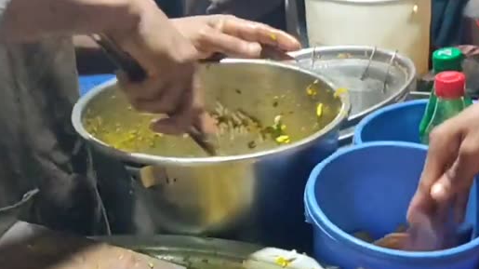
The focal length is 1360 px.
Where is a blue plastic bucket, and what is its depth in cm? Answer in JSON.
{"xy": [383, 211], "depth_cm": 171.9}
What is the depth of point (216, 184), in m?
1.560
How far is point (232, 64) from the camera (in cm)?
173.1
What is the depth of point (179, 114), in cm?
162.6
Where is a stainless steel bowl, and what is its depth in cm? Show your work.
Location: (223, 178)
Endpoints: (104, 195), (345, 118)
Apparent size = √((345 − 104)² + (195 − 118)²) = 253 px
True size ≈ 29.8 cm
Distance from the camera = focal length × true size ÷ apparent size = 1360 × 29.8 ÷ 253 = 160.2 cm
